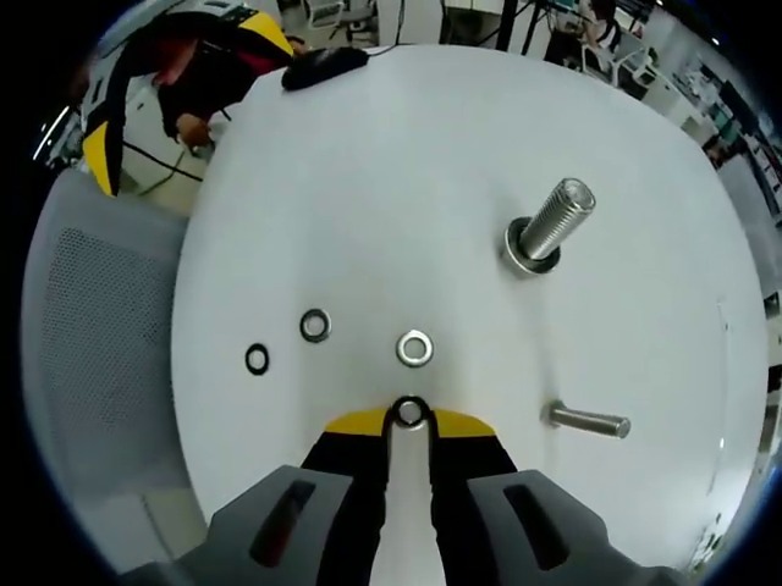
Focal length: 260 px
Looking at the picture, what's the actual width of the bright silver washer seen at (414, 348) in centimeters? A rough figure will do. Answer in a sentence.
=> Edge to edge, the bright silver washer seen at (414, 348) spans 2cm.
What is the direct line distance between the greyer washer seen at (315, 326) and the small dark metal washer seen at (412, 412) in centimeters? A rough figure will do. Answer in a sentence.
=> Going straight from the greyer washer seen at (315, 326) to the small dark metal washer seen at (412, 412) covers 7cm.
